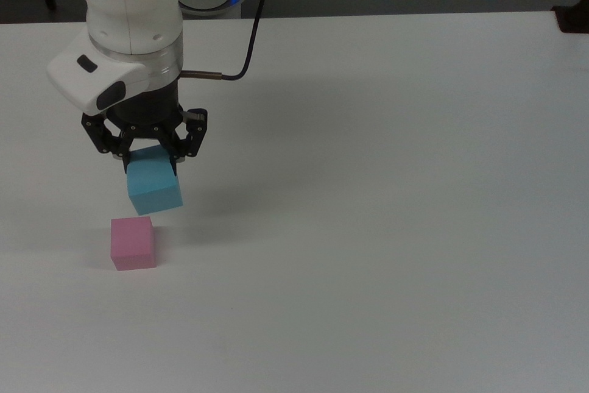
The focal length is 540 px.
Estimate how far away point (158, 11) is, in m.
0.454
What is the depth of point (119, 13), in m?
0.445
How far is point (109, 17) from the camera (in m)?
0.454
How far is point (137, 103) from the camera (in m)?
0.544
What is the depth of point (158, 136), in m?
0.617
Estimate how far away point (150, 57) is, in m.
0.489
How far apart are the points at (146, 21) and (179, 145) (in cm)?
21.2
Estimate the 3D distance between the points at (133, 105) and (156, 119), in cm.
3.2
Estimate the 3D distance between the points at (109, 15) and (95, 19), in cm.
2.4
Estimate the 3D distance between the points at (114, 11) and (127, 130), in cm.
17.8
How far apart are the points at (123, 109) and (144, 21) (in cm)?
11.9
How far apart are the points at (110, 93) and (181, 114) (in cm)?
12.7
